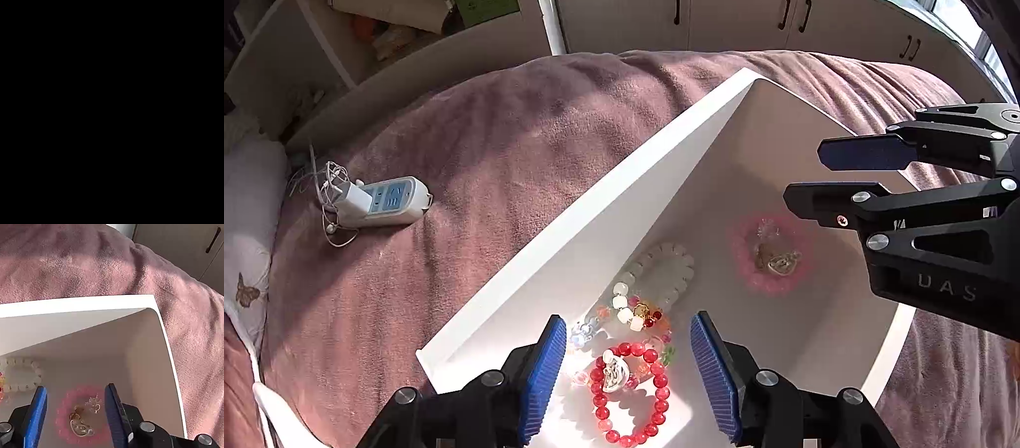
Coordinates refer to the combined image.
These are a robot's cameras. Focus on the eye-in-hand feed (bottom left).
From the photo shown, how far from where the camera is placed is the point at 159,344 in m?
0.170

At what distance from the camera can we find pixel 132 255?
0.346m

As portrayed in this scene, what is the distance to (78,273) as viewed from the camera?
0.296 meters

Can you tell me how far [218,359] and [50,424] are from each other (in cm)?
25.2

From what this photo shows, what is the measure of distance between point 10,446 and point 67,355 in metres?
0.172

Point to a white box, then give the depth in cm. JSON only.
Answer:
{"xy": [26, 316], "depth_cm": 15.4}

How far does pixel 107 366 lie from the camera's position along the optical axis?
239 mm

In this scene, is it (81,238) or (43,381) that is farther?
(81,238)

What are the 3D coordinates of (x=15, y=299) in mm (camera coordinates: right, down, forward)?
(-141, -56, 262)

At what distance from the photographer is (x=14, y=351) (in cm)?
20.9

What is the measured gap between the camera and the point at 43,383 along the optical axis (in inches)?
8.70

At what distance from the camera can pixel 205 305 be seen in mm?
325

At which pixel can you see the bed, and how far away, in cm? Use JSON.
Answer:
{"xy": [77, 256], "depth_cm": 31.3}

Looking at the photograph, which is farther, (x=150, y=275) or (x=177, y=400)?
(x=150, y=275)

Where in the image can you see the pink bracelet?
(64, 424)

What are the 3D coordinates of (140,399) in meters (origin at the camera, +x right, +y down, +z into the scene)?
(0.034, 0.073, 0.217)

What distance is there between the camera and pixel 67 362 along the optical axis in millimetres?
236

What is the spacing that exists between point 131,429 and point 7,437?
0.055 metres

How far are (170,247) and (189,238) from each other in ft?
0.338

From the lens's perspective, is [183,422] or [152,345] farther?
[152,345]
